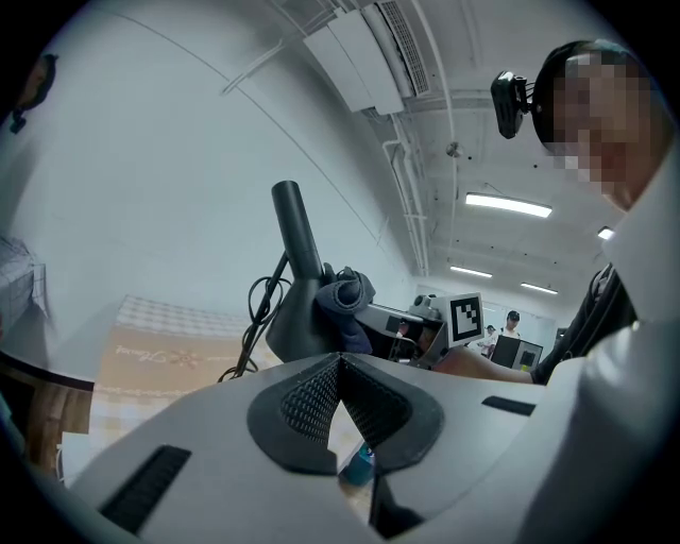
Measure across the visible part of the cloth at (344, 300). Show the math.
Actual size ≈ 9.7 cm
Opposite edges: (342, 339), (346, 267)
Size in pixels = √((346 − 342)² + (339 − 267)²) = 72 px
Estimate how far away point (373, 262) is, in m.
2.679
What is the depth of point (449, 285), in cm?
481.5
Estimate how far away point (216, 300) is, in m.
0.886
